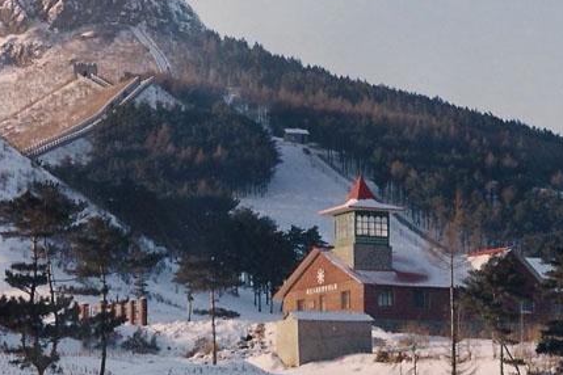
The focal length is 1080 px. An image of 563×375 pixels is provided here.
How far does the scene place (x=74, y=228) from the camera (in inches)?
1370

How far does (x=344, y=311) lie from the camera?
5308cm

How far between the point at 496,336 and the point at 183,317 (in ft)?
81.9

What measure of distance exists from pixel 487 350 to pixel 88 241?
908 inches

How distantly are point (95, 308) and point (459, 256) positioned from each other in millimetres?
20253

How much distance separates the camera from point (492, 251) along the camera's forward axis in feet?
206

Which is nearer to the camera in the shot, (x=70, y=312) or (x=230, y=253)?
(x=70, y=312)

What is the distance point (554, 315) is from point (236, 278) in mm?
19309

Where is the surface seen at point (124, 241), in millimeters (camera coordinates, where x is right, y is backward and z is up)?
(-4714, -32573, -1633)

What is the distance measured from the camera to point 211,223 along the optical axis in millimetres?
78948

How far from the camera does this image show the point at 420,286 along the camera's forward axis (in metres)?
58.5

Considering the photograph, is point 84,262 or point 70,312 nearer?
point 70,312

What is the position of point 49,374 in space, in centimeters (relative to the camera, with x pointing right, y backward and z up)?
(-689, -3232, -556)

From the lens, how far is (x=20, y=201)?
30786 millimetres

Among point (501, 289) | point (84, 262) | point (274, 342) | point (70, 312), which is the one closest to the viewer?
point (70, 312)

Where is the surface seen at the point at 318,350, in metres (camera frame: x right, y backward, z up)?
(1.66, -48.89, -7.40)

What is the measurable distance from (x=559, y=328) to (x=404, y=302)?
22904 millimetres

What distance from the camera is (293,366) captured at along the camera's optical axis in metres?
48.4

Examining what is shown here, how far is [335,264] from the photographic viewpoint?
6011 centimetres

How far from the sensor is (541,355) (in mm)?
45477

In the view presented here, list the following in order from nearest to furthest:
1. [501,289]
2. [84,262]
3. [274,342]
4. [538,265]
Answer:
[84,262] < [501,289] < [274,342] < [538,265]

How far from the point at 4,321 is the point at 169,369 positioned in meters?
7.12
